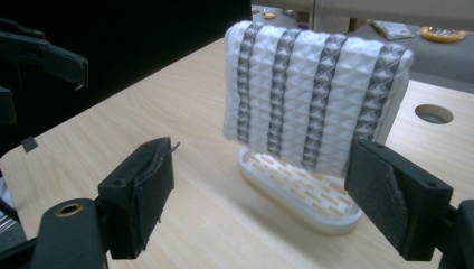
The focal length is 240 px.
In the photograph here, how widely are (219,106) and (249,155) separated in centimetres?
15.4

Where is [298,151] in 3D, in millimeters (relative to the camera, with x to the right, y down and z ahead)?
(56, 15, 220)

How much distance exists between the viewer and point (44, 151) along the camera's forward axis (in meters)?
0.429

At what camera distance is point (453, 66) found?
1.497 meters

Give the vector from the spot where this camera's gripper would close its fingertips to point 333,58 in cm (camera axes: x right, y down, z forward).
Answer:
(5.7, -6.0, 5.1)

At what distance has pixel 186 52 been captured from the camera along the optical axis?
1.453 meters

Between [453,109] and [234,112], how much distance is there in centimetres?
36.5

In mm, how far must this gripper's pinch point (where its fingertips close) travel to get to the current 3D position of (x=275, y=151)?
128

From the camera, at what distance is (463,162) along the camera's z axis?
0.306 m

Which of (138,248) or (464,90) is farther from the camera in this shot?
(464,90)

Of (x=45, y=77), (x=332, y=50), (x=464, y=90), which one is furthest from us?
(x=464, y=90)

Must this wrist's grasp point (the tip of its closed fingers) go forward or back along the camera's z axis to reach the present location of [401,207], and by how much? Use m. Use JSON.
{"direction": "back", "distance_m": 0.043}

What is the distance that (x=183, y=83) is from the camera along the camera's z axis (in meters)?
0.542

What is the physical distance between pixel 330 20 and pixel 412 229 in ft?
6.389

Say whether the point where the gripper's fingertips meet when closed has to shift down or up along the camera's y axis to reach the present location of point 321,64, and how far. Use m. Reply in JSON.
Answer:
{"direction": "up", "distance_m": 0.058}

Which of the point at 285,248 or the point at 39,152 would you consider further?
the point at 39,152

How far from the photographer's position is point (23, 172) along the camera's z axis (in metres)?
0.398

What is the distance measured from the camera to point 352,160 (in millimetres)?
95

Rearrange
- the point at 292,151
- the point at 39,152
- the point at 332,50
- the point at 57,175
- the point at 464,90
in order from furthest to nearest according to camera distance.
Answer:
the point at 464,90 > the point at 39,152 > the point at 57,175 > the point at 292,151 > the point at 332,50

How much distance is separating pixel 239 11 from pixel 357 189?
152.5 centimetres

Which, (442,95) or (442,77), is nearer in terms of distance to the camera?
(442,95)

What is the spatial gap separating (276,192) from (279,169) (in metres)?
0.042

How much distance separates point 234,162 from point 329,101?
0.203m

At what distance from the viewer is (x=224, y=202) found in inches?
12.22

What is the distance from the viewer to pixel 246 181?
0.330 metres

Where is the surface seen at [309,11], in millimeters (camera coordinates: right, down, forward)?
(489, -825, 1614)

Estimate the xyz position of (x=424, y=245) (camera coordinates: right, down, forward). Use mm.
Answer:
(53, 31, 67)
